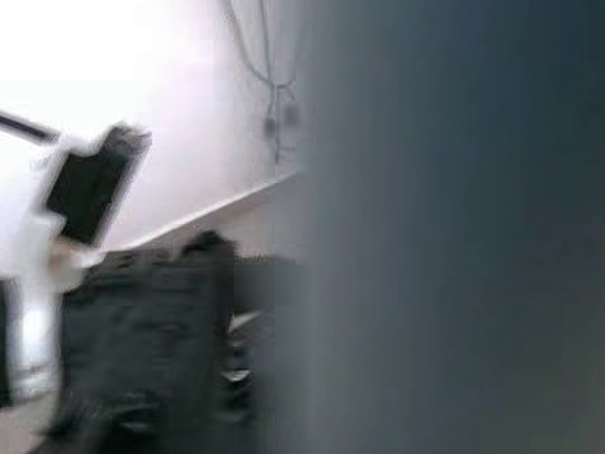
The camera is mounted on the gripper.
### camera to pixel (x=464, y=220) distance pls
I need it in mm.
48 mm.

### Which of pixel (x=100, y=65) and pixel (x=19, y=310) is the camera farther from?
Pixel (x=100, y=65).

### Pixel (x=177, y=367) closer than pixel (x=41, y=264)?
Yep.

### How far off is pixel (x=599, y=62) from whoever took this picture? I need it in mm.
41 mm.

### How far away does pixel (x=30, y=357) sit from the point where this was shot? I need it in mm.
170 mm.

### Let me check the distance from pixel (x=177, y=367) to pixel (x=464, y=220). I need it in mm.
51 mm.

### How far is pixel (x=100, y=65) to pixel (x=41, y=264)? I need it in mm.
1003 mm.

